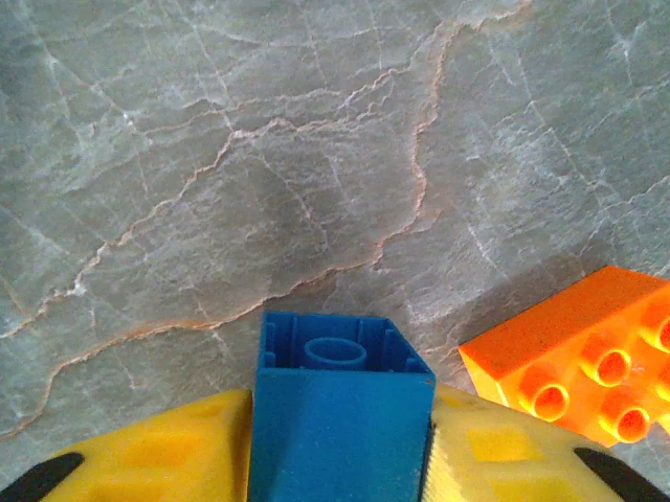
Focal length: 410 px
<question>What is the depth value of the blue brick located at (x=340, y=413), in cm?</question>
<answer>7.1</answer>
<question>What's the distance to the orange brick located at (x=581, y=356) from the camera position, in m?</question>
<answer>0.092</answer>
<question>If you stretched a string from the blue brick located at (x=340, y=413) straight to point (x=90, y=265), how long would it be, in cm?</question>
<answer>6.3</answer>
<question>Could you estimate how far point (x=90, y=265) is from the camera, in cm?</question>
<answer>9.1</answer>
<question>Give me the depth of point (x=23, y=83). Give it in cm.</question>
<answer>8.3</answer>
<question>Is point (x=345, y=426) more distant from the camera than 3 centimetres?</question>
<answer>Yes.</answer>
